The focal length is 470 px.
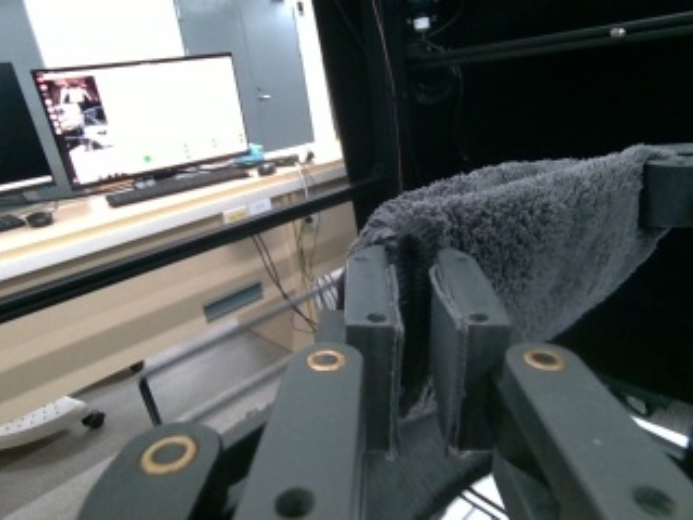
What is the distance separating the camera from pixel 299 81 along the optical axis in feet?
17.001

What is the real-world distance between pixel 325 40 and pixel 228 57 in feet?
1.789

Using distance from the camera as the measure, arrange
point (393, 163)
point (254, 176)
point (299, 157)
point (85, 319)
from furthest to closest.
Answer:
point (299, 157), point (254, 176), point (393, 163), point (85, 319)

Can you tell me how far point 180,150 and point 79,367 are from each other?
77.6 cm

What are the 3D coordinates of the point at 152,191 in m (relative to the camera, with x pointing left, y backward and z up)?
(0.603, -1.481, 0.213)

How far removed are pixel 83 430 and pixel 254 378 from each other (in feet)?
1.944

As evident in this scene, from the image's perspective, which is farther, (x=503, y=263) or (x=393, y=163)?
(x=393, y=163)

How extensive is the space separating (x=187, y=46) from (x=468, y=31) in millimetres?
3775

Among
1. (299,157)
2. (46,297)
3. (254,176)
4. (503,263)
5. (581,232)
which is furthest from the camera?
(299,157)

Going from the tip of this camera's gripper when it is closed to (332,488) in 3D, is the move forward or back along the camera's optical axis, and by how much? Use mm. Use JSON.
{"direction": "back", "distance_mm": 64}

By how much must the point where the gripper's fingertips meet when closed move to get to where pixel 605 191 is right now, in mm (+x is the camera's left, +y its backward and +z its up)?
(-77, -46, 31)

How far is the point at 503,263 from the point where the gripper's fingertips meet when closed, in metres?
0.040

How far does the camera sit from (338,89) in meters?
1.323

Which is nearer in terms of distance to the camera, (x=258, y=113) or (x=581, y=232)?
(x=581, y=232)

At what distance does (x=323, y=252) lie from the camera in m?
1.739

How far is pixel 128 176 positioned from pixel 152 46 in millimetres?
2936

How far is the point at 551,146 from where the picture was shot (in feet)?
3.945

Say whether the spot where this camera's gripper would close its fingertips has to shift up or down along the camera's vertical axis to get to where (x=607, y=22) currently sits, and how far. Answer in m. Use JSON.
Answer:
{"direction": "up", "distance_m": 0.519}

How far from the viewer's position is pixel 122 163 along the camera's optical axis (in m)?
1.550

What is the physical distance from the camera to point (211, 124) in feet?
5.513

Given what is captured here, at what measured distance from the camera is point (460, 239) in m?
0.115

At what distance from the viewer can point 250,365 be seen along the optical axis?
1861 mm

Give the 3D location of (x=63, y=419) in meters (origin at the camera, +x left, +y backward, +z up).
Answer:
(0.927, -1.558, -0.523)

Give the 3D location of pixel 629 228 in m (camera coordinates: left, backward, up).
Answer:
(-0.107, -0.173, 0.012)

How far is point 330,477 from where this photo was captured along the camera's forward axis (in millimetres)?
50

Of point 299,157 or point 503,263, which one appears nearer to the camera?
point 503,263

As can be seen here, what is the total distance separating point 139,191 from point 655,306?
4.838 feet
